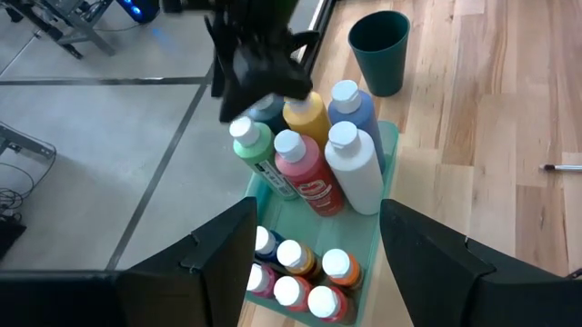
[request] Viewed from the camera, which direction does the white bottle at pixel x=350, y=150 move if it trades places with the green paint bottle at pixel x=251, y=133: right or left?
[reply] left
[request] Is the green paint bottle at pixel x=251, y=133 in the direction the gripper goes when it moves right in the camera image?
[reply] no
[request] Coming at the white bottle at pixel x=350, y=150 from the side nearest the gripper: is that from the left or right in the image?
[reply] left
